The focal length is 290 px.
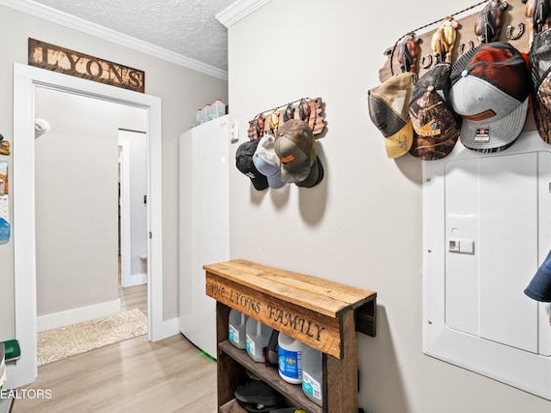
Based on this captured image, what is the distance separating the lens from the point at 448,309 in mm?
1007

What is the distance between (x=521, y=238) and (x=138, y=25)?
2.58 m

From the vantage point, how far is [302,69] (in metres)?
1.49

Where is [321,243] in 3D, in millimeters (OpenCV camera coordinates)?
(229, 181, 1406)

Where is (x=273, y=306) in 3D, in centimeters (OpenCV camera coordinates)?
(-1, 43, 124)

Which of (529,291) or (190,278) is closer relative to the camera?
(529,291)

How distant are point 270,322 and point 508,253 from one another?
90cm

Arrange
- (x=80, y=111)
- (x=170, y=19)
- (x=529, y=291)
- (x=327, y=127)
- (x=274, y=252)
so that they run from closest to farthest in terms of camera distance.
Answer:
(x=529, y=291), (x=327, y=127), (x=274, y=252), (x=170, y=19), (x=80, y=111)

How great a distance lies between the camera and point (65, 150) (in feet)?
9.39

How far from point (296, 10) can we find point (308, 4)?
3.4 inches

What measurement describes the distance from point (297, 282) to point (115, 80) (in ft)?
7.01

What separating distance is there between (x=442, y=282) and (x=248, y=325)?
3.13 feet

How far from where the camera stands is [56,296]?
2.79 meters

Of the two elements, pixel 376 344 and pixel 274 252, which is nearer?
pixel 376 344

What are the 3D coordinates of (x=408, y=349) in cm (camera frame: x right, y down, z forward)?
(52, 56, 112)

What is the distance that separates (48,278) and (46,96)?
175 cm

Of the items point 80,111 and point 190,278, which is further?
point 80,111

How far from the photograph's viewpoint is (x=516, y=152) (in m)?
0.86

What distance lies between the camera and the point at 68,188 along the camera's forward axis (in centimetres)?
288

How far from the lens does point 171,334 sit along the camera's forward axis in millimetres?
2585

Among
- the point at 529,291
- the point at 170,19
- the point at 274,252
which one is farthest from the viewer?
the point at 170,19

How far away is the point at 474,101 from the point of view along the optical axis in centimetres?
81

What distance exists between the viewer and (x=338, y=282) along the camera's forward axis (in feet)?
4.37
